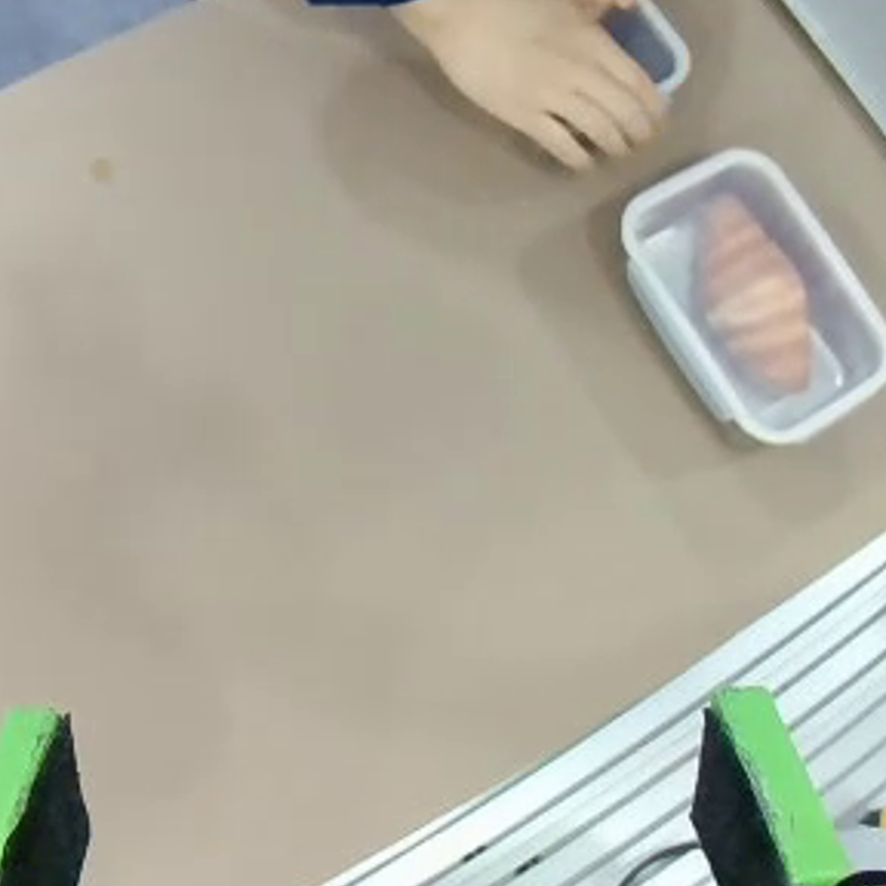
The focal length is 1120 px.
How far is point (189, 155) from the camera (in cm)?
76.8
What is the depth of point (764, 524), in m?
0.722
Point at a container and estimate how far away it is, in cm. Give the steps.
Pixel: (755, 293)
Edge pixels: (669, 176), (835, 424)
Size in pixels = √((835 - 669)² + (424 - 176)²) = 298 px
Physical size ≈ 19.9 cm
Distance = focal length · physical size / size in pixels = 1120 · 19.9 / 298 = 74.8 cm
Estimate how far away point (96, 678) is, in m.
0.672
